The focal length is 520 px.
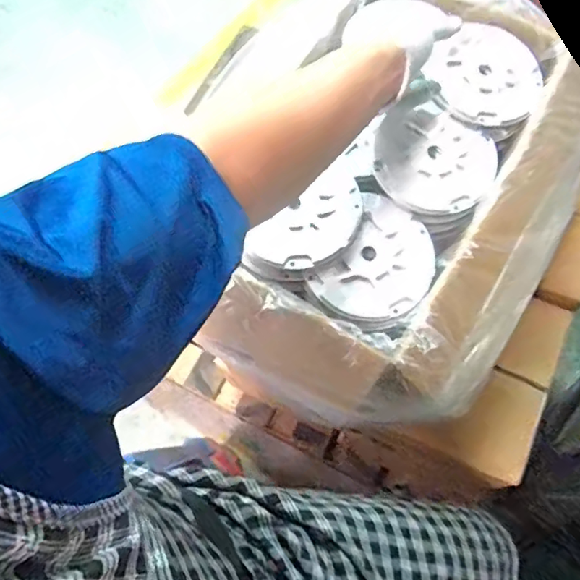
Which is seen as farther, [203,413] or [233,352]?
[203,413]

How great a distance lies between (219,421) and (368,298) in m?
0.803

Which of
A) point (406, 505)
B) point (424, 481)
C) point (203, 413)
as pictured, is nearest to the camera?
point (406, 505)

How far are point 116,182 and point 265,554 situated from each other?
0.330 m

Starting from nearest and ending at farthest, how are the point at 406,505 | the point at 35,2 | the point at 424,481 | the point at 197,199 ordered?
the point at 197,199, the point at 406,505, the point at 424,481, the point at 35,2

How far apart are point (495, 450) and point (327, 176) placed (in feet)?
1.332

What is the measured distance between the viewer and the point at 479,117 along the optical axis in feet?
1.885

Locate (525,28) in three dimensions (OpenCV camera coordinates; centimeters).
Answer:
(26.8, -29.8, 59.8)

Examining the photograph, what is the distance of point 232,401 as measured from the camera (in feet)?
3.860

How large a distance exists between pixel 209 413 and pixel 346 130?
0.954 m

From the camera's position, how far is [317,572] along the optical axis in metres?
0.439

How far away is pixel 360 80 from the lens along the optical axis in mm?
420

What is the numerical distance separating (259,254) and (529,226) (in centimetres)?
28.7

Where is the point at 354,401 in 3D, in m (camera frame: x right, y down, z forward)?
(0.064, 0.111, 0.524)

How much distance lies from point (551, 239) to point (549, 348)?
171 millimetres

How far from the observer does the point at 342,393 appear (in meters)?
0.525

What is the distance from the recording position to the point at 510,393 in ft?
2.232

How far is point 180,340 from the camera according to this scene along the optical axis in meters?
0.289

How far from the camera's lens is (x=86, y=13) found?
1.827m

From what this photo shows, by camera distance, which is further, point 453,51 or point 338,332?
point 453,51

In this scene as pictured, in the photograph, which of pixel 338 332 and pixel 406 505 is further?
pixel 406 505

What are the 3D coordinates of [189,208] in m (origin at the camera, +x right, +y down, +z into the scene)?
(-0.056, -0.045, 0.291)

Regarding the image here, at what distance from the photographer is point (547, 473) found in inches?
37.11
